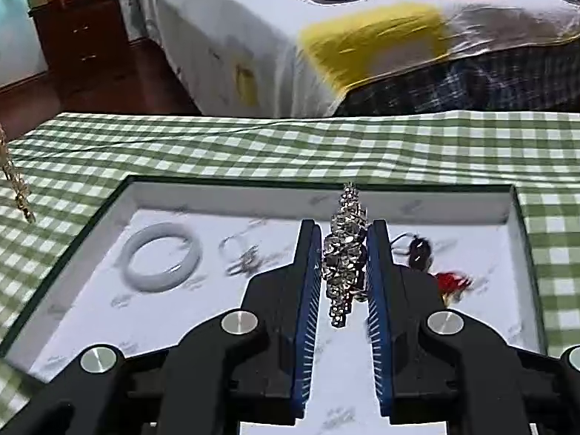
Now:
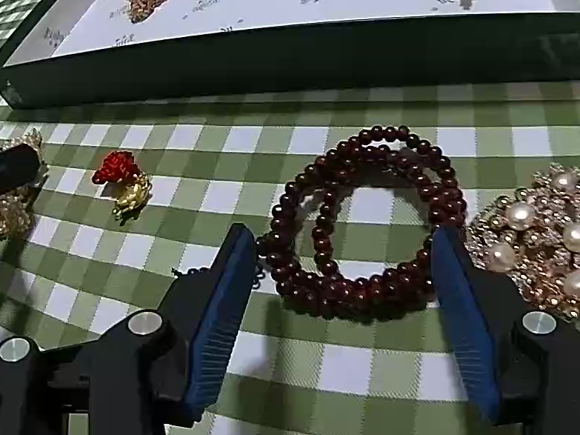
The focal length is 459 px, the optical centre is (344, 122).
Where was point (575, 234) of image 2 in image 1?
out of view
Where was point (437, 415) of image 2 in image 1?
out of view
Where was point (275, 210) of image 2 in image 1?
out of view
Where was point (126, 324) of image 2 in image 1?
on the gripper
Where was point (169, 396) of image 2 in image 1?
on the gripper
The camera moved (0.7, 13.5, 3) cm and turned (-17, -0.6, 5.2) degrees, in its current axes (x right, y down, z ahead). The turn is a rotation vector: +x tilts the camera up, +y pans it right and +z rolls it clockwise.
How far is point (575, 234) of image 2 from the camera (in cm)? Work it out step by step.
In image 1: out of view, so can't triangulate
Depth ≈ 12.5 cm
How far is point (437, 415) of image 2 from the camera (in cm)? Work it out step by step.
In image 1: out of view, so can't triangulate
Depth ≈ 10.5 cm
